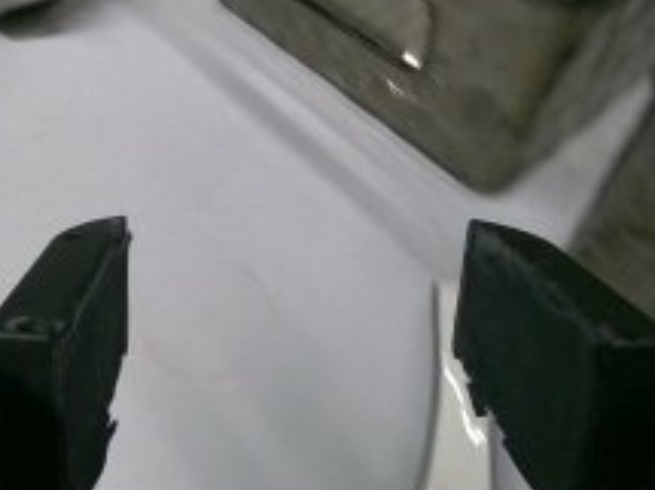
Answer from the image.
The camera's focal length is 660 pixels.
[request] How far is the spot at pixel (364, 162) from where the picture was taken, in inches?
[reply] It's roughly 9.1 in from the lens.
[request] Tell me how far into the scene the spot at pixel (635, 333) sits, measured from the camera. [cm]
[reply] 7.4 cm from the camera.
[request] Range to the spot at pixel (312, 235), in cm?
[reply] 21.3 cm.
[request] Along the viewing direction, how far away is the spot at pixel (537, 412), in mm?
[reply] It's about 84 mm away.
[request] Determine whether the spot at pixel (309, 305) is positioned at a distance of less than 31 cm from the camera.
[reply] yes
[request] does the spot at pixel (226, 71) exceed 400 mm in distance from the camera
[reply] no
